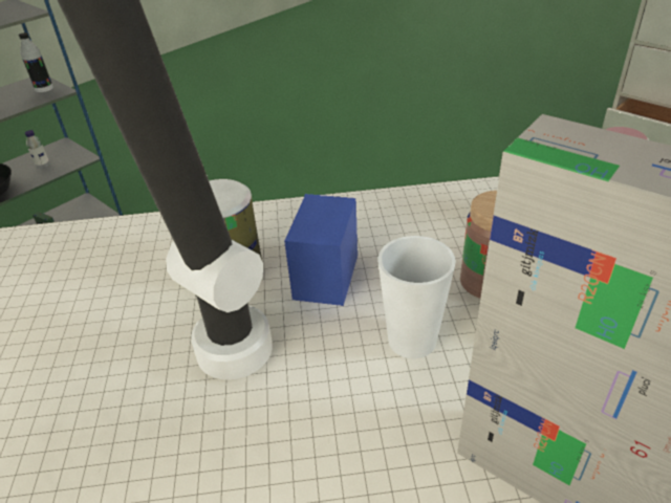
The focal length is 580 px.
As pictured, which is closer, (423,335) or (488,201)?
(423,335)

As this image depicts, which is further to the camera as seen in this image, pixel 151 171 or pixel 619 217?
pixel 151 171

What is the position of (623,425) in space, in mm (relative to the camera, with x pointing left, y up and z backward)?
(-178, -108, -357)

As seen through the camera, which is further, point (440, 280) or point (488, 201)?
point (488, 201)

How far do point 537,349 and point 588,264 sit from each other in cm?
8.0

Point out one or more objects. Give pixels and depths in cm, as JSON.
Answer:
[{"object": "block", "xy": [322, 248], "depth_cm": 58.9}, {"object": "cup", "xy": [414, 301], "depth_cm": 51.1}]

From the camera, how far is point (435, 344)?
0.577m

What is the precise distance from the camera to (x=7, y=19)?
1815 mm

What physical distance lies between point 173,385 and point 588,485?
1.221ft

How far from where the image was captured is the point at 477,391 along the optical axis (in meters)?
0.428

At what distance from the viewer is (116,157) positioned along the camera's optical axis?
9.054 ft

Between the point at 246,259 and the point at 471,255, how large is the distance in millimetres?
242

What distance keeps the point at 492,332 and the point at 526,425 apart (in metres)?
0.083

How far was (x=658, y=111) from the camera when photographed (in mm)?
1953

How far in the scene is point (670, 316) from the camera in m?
0.298

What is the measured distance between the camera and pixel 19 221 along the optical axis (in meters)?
2.381

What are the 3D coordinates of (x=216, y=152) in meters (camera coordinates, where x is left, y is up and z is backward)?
(0.567, 0.472, -2.752)

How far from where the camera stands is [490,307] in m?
0.374
